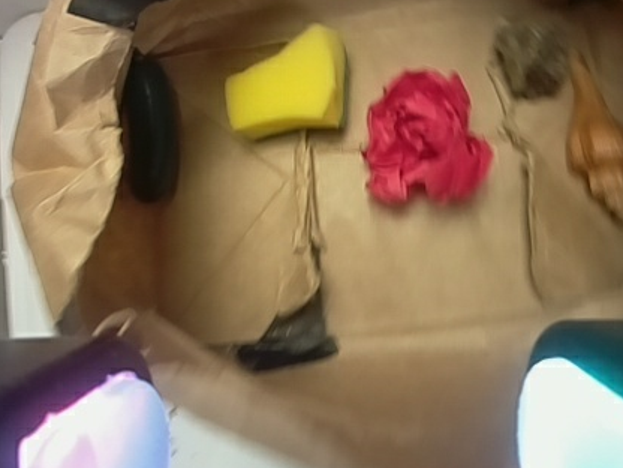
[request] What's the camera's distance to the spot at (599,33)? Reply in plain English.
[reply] Measured from the camera, the spot at (599,33) is 24.0 cm away.
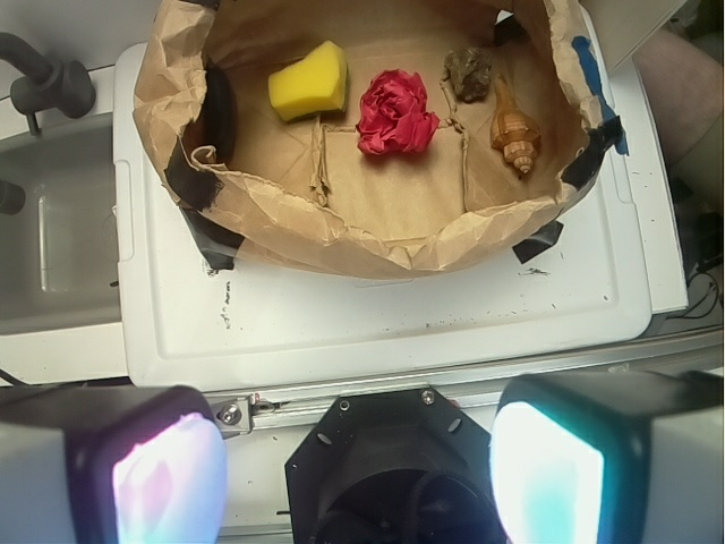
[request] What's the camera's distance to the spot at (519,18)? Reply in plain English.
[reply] Measured from the camera, the spot at (519,18) is 23.8 cm away.
